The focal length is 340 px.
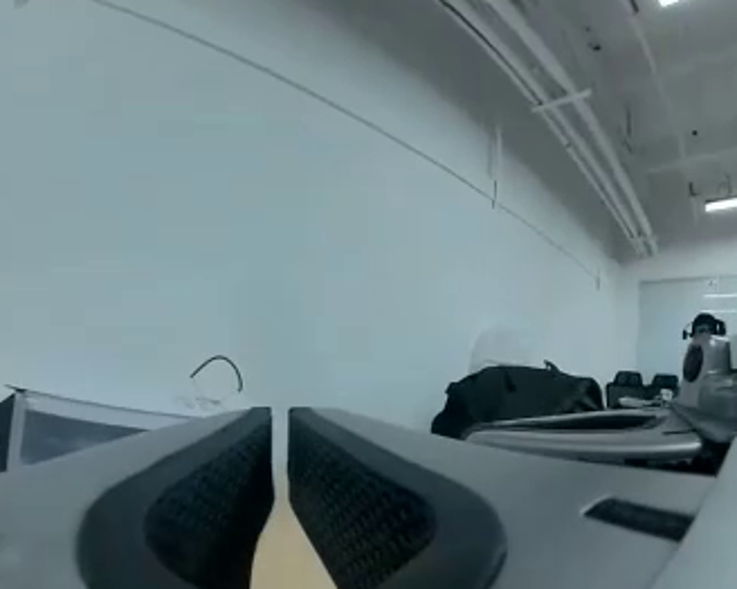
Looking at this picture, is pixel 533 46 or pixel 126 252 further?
pixel 533 46

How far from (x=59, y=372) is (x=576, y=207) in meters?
4.276

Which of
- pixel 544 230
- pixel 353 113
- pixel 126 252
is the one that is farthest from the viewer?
pixel 544 230

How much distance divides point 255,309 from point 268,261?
17.1cm

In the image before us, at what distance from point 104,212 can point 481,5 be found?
6.145 ft

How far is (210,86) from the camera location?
0.949 m

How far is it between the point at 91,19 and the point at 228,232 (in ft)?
2.952

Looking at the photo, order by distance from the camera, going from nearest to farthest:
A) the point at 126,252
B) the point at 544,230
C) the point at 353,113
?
the point at 126,252 → the point at 353,113 → the point at 544,230

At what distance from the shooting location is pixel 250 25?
3.418 ft

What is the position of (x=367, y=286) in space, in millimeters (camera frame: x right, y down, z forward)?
(-3, -32, 1440)

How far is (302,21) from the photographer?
1208 millimetres

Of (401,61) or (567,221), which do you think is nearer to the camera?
(401,61)

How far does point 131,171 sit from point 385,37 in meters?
1.533

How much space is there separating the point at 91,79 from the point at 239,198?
2.093 ft

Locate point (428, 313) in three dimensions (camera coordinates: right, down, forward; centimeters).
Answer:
(28.9, 9.4, 170.8)

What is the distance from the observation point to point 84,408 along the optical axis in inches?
13.68

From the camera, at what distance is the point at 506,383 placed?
973mm

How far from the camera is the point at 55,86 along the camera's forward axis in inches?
23.55

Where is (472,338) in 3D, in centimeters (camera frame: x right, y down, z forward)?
(58.9, 25.0, 198.1)

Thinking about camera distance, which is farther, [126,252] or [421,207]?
[421,207]

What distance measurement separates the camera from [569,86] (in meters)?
1.743

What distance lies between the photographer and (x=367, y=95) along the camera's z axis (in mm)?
1451

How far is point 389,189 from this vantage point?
5.019ft
